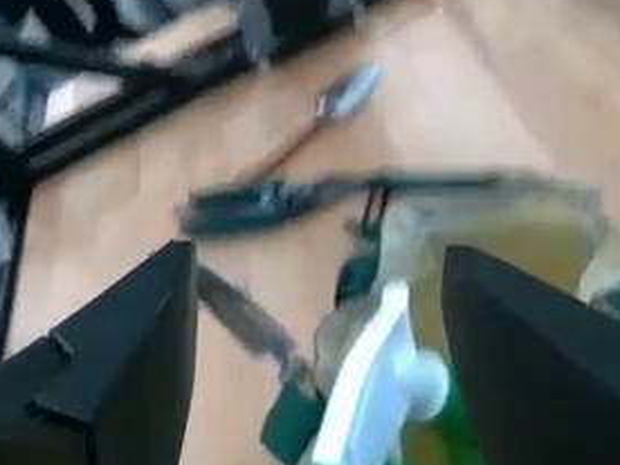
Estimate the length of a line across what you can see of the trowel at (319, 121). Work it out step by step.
Actual span ≈ 15.3 cm
Edges: (258, 181), (377, 65)
Apparent span = √((377 - 258)² + (181 - 65)²) = 166 px
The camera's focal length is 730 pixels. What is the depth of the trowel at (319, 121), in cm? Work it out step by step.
Depth = focal length × actual span / apparent span = 730 × 15.3 / 166 = 67.3 cm
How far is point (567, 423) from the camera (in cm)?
7.2
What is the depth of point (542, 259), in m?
0.30
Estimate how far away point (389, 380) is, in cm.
27.4
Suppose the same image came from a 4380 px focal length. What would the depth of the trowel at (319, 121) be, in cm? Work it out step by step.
Depth = focal length × actual span / apparent span = 4380 × 15.3 / 166 = 403.7 cm
